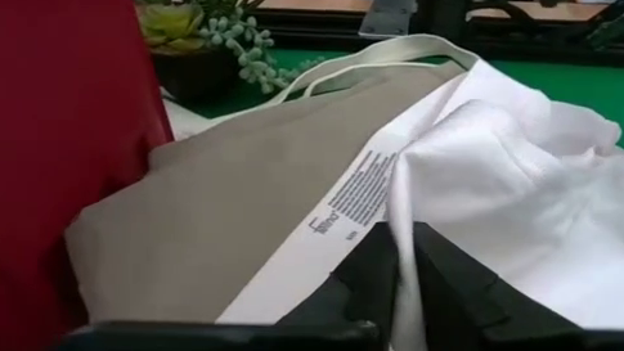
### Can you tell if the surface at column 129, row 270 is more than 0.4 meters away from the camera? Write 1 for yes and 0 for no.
0

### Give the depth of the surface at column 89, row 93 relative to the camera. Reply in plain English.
Approximately 0.199 meters.

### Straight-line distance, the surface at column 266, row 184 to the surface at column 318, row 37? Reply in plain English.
Straight line: 0.280 meters.

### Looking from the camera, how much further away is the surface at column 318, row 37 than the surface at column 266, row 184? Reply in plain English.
by 0.235 meters

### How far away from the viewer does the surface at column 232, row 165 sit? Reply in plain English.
Depth: 0.211 meters.

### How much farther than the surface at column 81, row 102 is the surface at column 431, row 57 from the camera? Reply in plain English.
Approximately 0.203 meters.

